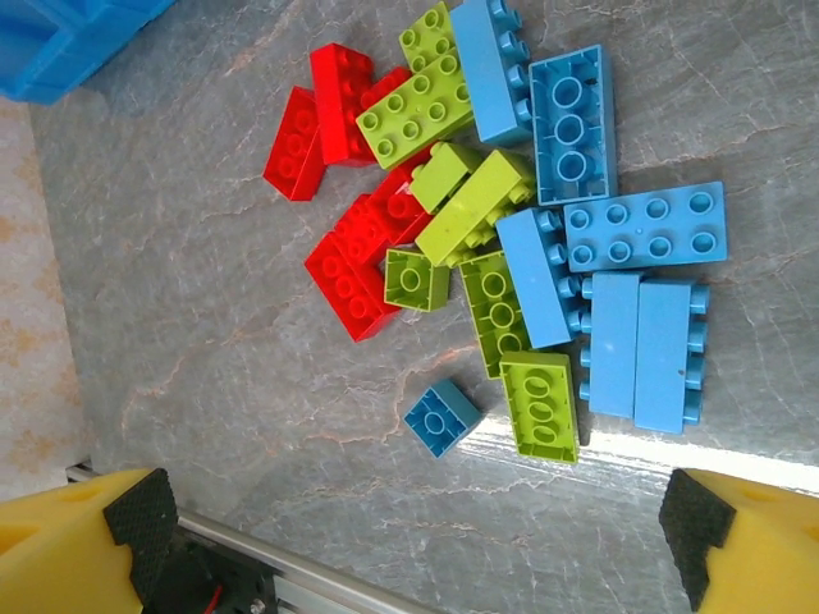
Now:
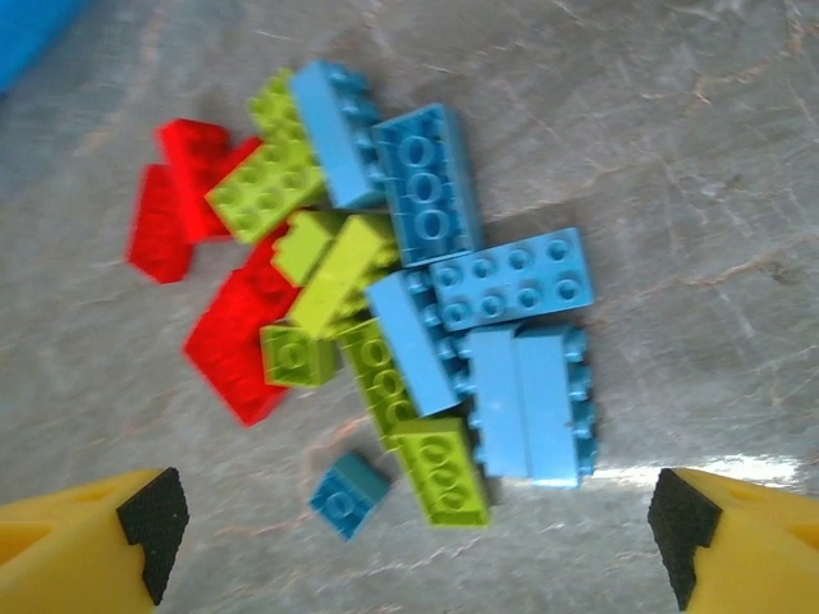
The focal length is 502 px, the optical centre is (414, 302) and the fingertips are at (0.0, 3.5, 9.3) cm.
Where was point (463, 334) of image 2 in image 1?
[588, 275]
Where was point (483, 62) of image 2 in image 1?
[647, 6]
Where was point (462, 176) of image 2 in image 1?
[608, 122]
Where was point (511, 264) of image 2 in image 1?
[647, 212]
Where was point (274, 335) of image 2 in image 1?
[393, 259]
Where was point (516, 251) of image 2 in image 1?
[655, 199]
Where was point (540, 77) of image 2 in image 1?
[708, 25]
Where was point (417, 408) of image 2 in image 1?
[526, 341]
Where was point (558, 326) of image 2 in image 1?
[683, 279]
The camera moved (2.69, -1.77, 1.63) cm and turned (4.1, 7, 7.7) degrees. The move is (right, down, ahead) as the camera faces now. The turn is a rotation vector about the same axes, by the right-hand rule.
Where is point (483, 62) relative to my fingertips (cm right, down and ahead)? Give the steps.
In image 1: (647, 6)
Lens distortion: small
Without the rotation = (647, 6) rotated by (-4.1, -7, -7.7) degrees = (534, 41)
Disparity in x = 534 - 483 = 51 px
Pixels from centre = 534 - 414 = 120 px
Depth = (focal length * move right - pixels from centre * move ahead) / disparity = (502 * 2.69 - 120 * 1.63) / 51 = (1350.38 - 195.6) / 51 = 1154.78 / 51 = 22.6 cm
Right of the camera = (x - centre x) * depth / focal length = (483 - 414) * 22.6 / 502 = 3.1 cm
Down from the camera = (y - centre y) * depth / focal length = (62 - 302) * 22.6 / 502 = -10.8 cm
Offset = (right, down, depth) - fingertips = (3.1, -10.8, 22.6) - (0.0, 3.5, 9.3) = (3.1, -14.3, 13.3) cm
Between the fingers? no
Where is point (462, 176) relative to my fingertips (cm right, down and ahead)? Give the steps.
In image 1: (608, 122)
Lens distortion: small
Without the rotation = (608, 122) rotated by (-4.1, -7, -7.7) degrees = (515, 148)
Disparity in x = 515 - 462 = 53 px
Pixels from centre = 515 - 414 = 101 px
Depth = (focal length * move right - pixels from centre * move ahead) / disparity = (502 * 2.69 - 101 * 1.63) / 53 = (1350.38 - 164.63) / 53 = 1185.75 / 53 = 22.4 cm
Right of the camera = (x - centre x) * depth / focal length = (462 - 414) * 22.4 / 502 = 2.1 cm
Down from the camera = (y - centre y) * depth / focal length = (176 - 302) * 22.4 / 502 = -5.6 cm
Offset = (right, down, depth) - fingertips = (2.1, -5.6, 22.4) - (0.0, 3.5, 9.3) = (2.1, -9.1, 13.1) cm
Between the fingers? no
